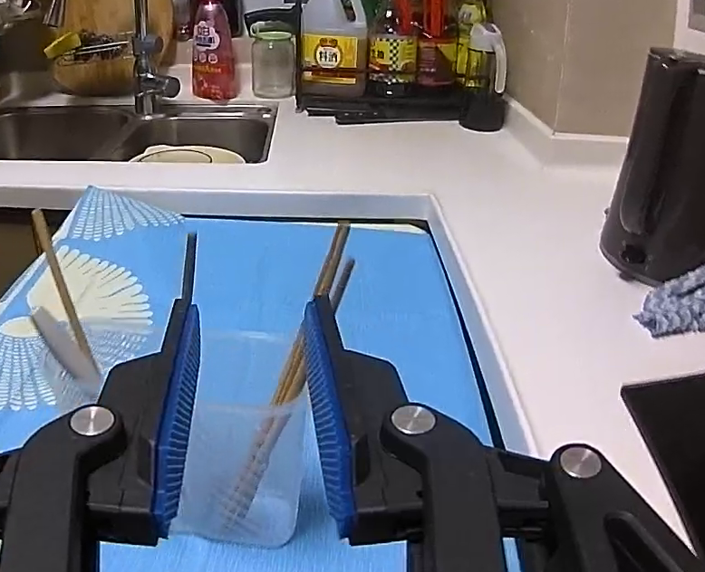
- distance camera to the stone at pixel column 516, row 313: no stone in this image
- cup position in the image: column 241, row 459
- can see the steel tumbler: no
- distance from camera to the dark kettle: 48.8 cm
